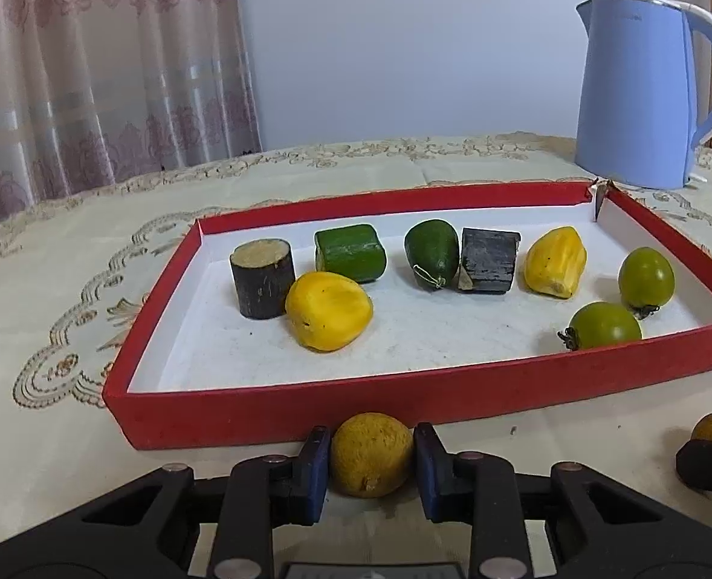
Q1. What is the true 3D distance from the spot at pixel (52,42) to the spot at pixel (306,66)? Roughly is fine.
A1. That's roughly 72 cm.

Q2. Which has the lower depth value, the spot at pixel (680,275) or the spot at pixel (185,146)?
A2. Should be the spot at pixel (680,275).

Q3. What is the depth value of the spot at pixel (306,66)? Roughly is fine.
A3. It's roughly 121 cm from the lens.

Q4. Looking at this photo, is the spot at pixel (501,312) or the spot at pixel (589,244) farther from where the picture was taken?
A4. The farther one is the spot at pixel (589,244).

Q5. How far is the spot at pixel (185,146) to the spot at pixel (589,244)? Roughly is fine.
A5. About 115 cm apart.

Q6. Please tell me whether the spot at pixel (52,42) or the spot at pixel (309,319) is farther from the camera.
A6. The spot at pixel (52,42) is more distant.

